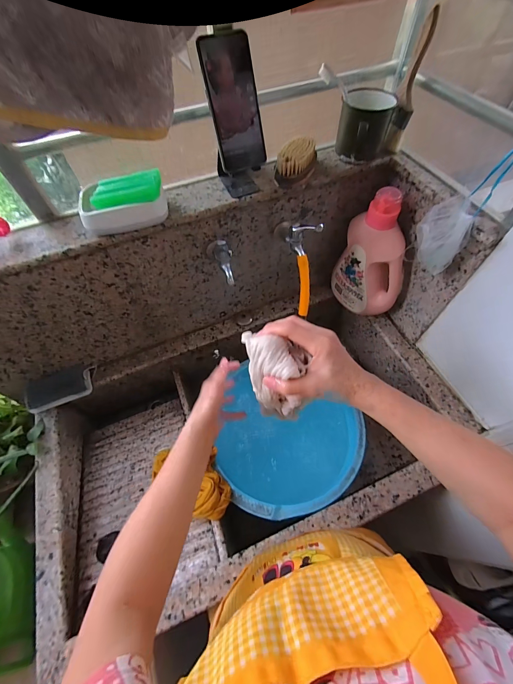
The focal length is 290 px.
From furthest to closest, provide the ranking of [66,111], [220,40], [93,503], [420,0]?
[93,503] > [420,0] > [220,40] > [66,111]

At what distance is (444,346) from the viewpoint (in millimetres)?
635

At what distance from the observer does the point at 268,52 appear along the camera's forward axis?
0.697 meters

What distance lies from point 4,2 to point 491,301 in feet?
2.457

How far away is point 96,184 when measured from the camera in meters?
0.471

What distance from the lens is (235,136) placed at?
46.1cm

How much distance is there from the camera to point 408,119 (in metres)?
0.544

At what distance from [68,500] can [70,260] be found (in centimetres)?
49.2

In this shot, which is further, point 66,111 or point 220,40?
point 220,40

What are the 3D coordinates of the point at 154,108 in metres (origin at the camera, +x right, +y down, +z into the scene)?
(-0.136, -0.312, 0.386)

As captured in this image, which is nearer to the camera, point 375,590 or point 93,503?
point 375,590

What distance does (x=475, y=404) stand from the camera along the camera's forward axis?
61.8cm

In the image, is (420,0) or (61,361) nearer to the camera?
(420,0)

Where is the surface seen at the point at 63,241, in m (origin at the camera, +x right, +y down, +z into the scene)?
(-0.317, -0.164, 0.472)

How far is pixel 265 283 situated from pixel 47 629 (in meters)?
0.769

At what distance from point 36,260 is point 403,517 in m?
1.241

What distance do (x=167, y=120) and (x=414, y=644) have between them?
1.929 ft

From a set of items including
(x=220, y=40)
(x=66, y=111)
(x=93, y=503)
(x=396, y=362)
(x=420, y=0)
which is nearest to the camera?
(x=66, y=111)

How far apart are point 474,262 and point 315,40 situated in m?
0.621

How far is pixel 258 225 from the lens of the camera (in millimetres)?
588

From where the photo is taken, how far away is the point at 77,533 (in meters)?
0.592

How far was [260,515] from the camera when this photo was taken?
22.74 inches

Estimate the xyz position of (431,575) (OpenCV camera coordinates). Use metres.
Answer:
(0.607, 0.809, 0.999)
